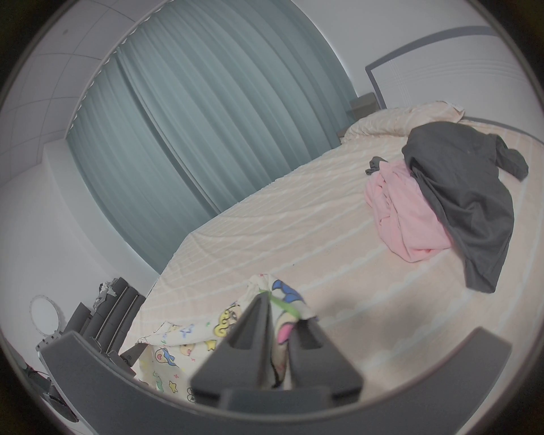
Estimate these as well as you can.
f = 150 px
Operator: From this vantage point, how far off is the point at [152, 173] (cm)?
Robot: 119.7 centimeters
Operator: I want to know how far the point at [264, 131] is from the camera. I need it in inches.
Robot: 43.8 inches
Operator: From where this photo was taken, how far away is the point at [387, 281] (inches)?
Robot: 7.0 inches
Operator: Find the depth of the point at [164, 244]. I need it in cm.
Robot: 159.2 centimeters
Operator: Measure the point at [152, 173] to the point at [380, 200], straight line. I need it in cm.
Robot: 176.8 centimeters
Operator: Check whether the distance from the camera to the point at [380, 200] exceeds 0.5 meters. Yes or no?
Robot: no
